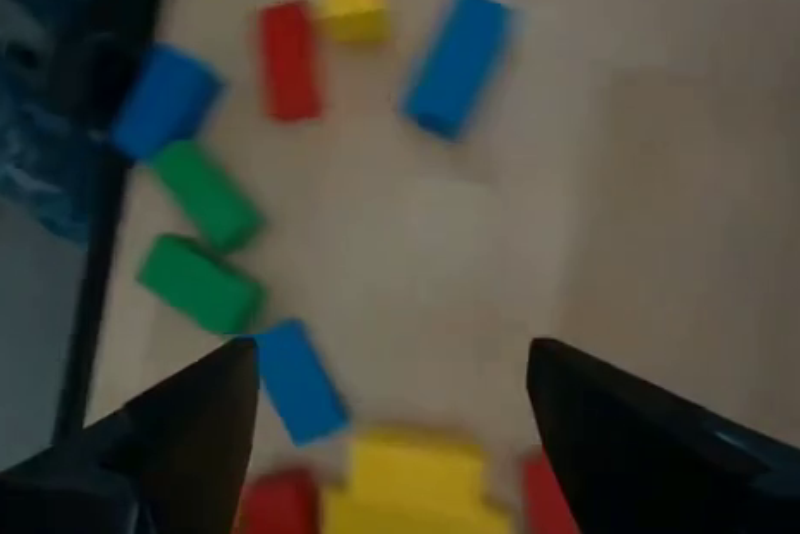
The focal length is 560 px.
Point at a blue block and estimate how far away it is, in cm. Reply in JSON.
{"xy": [475, 33], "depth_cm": 25.7}
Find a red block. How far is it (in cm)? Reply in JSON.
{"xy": [288, 40], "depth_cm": 29.1}
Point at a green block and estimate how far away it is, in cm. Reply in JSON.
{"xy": [222, 212], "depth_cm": 28.0}
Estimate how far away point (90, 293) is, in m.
0.324
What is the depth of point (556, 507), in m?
0.248
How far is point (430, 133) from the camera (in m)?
0.286
